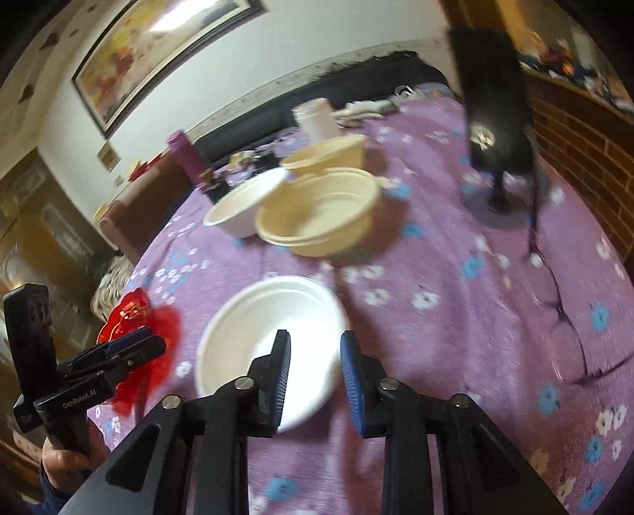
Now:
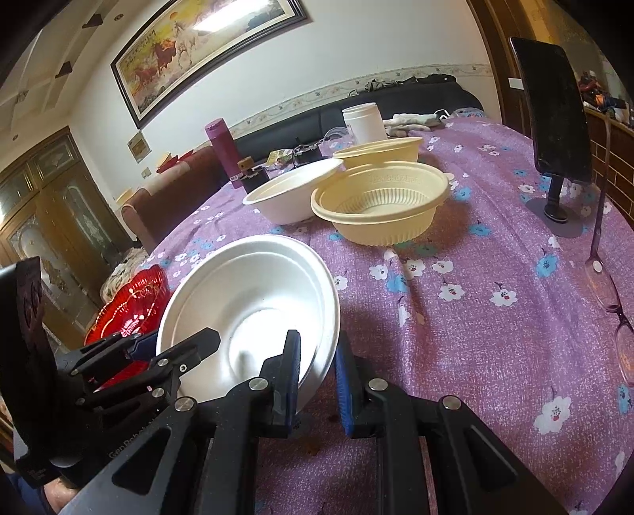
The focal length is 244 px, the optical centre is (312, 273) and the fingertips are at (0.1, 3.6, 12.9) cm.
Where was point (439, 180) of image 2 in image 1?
[373, 188]
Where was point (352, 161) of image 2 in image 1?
[297, 171]
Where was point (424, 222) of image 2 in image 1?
[356, 232]
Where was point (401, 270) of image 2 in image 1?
[334, 278]
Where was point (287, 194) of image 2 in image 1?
[237, 216]
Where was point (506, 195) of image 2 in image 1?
[443, 191]
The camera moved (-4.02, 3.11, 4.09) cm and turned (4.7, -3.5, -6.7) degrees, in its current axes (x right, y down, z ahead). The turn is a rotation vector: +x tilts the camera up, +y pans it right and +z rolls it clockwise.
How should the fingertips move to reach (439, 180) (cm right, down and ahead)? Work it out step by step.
Same point in image 1: (373, 188)
Lens distortion: too large to triangulate
Depth ~ 21.3 cm
Right of the camera ~ 13.0 cm
Down from the camera ~ -9.6 cm
Offset = (right, down, depth) - fingertips = (13.0, -9.6, 21.3) - (0.1, 3.6, 12.9) = (12.9, -13.2, 8.4) cm
Between the fingers? no
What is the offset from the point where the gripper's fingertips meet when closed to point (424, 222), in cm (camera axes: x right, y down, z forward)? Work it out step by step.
Same point in image 1: (356, 232)
Lens distortion: too large to triangulate
Depth ~ 20.2 cm
Right of the camera ~ 10.2 cm
Down from the camera ~ -4.7 cm
Offset = (right, down, depth) - fingertips = (10.2, -4.7, 20.2) - (0.1, 3.6, 12.9) = (10.1, -8.3, 7.3) cm
Between the fingers? no
